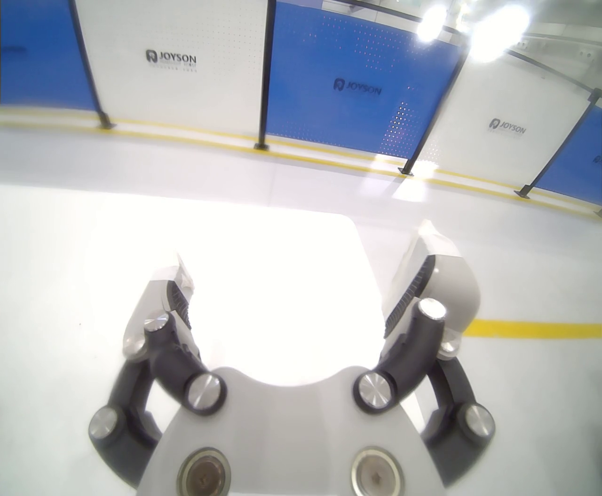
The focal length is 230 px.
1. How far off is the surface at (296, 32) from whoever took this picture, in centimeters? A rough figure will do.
157 centimeters
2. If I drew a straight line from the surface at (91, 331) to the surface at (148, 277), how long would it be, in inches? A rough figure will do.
3 inches
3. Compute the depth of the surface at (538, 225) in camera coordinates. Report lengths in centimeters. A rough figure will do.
209 centimeters
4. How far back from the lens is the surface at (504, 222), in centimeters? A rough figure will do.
201 centimeters
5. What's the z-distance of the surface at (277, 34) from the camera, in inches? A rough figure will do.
62 inches
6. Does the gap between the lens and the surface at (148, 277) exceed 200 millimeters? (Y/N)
Y
